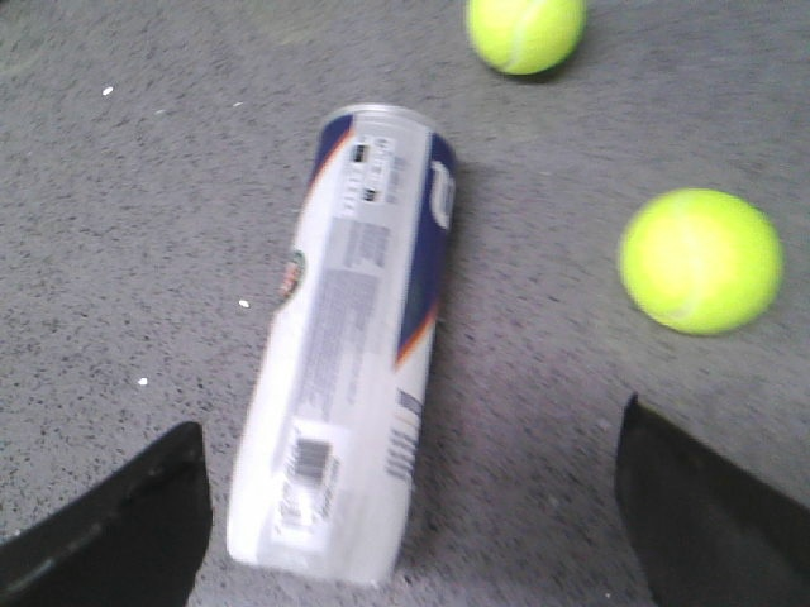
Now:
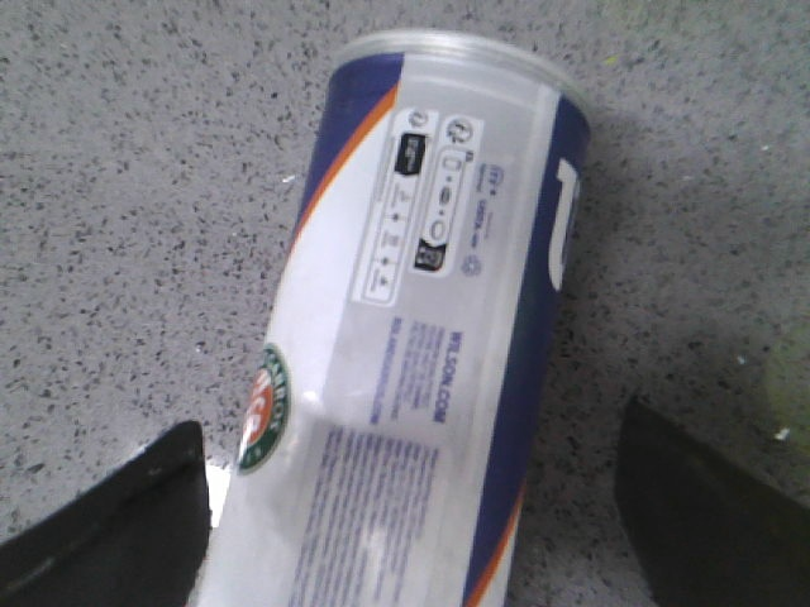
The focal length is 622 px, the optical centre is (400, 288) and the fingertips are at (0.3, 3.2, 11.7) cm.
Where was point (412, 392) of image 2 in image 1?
[365, 253]
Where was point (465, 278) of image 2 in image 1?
[388, 205]
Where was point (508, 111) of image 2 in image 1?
[406, 135]
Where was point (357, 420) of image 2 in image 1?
[338, 265]
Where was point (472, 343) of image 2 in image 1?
[394, 233]
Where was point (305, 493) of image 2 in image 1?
[313, 299]
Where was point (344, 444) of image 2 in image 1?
[332, 276]
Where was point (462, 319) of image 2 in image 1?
[388, 222]
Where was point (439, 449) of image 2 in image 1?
[380, 277]
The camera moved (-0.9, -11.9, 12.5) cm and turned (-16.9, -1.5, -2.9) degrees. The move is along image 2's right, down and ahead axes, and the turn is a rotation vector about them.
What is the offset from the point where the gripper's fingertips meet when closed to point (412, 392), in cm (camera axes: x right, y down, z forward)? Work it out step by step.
In image 1: (365, 253)
Lens distortion: small
Without the rotation = (365, 253) rotated by (16.9, 1.5, 2.9) degrees = (387, 59)
Parallax in y = 59 - 392 = -333 px
Pixels from centre = 59 - 288 = -229 px
Depth = (focal length × move down - pixels from centre × move ahead) / parallax = (622 × (-11.9) - (-229) × 12.5) / (-333) = (-7401.8 - (-2862.5)) / (-333) = -4539.3 / (-333) = 13.6 cm
Right of the camera = (x - centre x) × depth / focal length = (412 - 400) × 13.6 / 622 = 0.3 cm
Down from the camera = (y - centre y) × depth / focal length = (392 - 288) × 13.6 / 622 = 2.3 cm
From the fingertips = (right, down, depth) - fingertips = (0.3, 2.3, 13.6) - (0.3, 3.2, 11.7) = (0.0, -0.9, 1.9) cm
Between the fingers? no
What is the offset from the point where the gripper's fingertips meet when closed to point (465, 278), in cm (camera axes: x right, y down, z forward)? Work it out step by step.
In image 1: (388, 205)
Lens distortion: small
Without the rotation = (388, 205) rotated by (16.9, 1.5, 2.9) degrees = (414, 4)
Parallax in y = 4 - 278 = -274 px
Pixels from centre = 4 - 288 = -284 px
Depth = (focal length × move down - pixels from centre × move ahead) / parallax = (622 × (-11.9) - (-284) × 12.5) / (-274) = (-7401.8 - (-3550)) / (-274) = -3851.8 / (-274) = 14.1 cm
Right of the camera = (x - centre x) × depth / focal length = (465 - 400) × 14.1 / 622 = 1.5 cm
Down from the camera = (y - centre y) × depth / focal length = (278 - 288) × 14.1 / 622 = -0.2 cm
From the fingertips = (right, down, depth) - fingertips = (1.5, -0.2, 14.1) - (0.3, 3.2, 11.7) = (1.2, -3.4, 2.4) cm
Between the fingers? no
